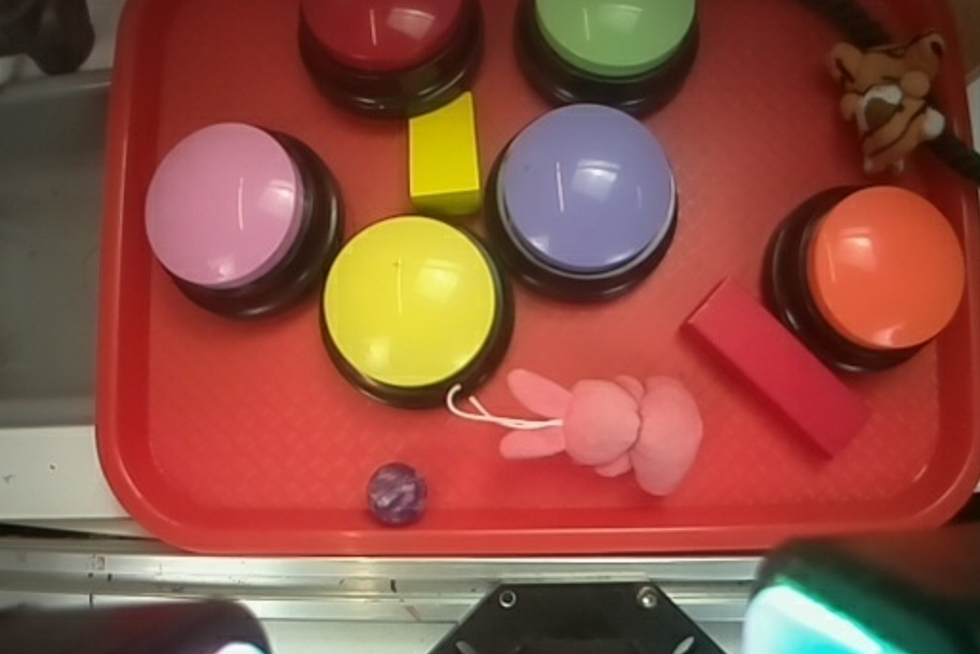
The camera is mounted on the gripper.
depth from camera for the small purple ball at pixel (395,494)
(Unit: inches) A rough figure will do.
It's 10 inches away.

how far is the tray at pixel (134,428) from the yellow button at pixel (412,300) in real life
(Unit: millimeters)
I'd say 145 millimeters.

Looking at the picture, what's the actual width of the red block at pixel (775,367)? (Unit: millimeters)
Roughly 29 millimeters.

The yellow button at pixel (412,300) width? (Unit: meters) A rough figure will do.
About 0.08 meters.

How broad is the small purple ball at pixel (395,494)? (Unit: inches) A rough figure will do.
Approximately 1 inch.

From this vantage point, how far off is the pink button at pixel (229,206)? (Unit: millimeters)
About 248 millimeters.

